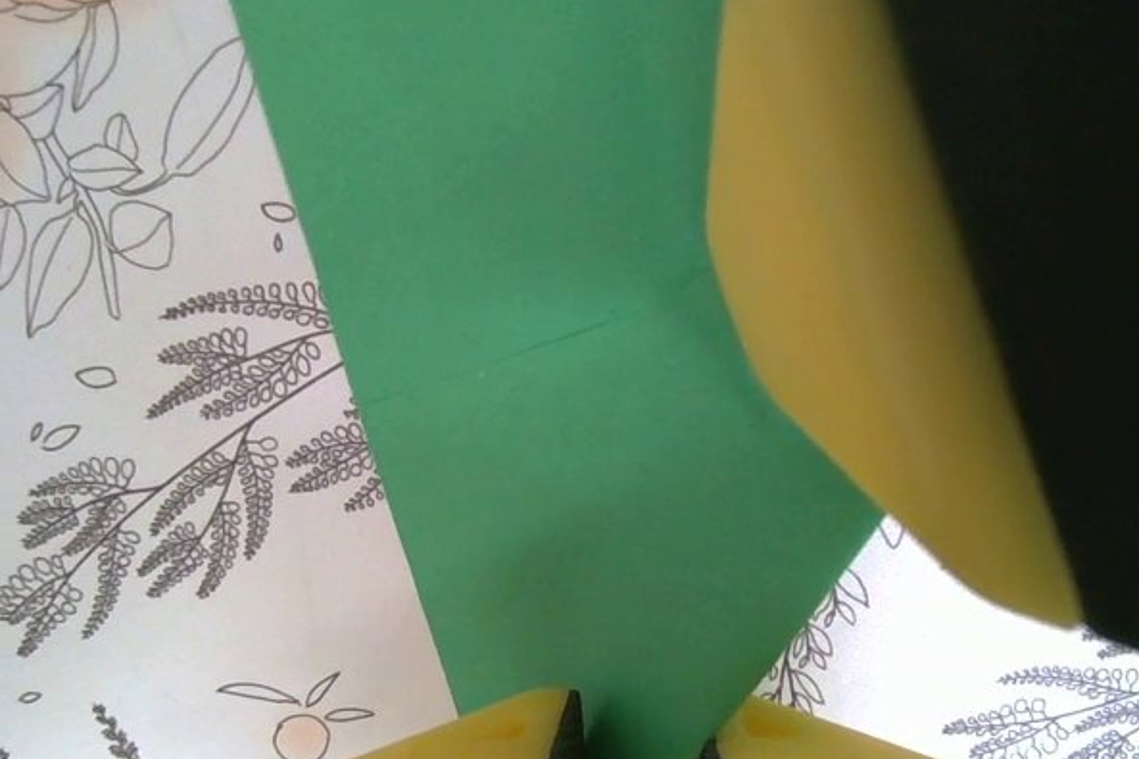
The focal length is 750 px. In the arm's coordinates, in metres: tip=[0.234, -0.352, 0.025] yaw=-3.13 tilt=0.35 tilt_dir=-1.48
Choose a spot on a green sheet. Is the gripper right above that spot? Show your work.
Green sheet: at (621, 523)
Where the gripper would land: (636, 700)
Gap right in the image ≈ -0.002 m
Gap up in the image ≈ 0.023 m
Image right, in the arm's axes = (cos(yaw), sin(yaw)) = (cos(-3.13), sin(-3.13)) = (-1.000, -0.012)
Image up, in the arm's axes = (-sin(yaw), cos(yaw)) = (0.012, -1.000)
Move = gap right × image right + gap up × image up = -0.002 × (-1.000, -0.012) + 0.023 × (0.012, -1.000) = (0.002, -0.023) m
New position = tip + move = (0.234, -0.352) + (0.002, -0.023) = (0.236, -0.375) m
Distance to move = √(0.002² + (-0.023)²) = 0.023 m
Lined up (within 0.02 m)? 0.023 ≥ 0.02, so no
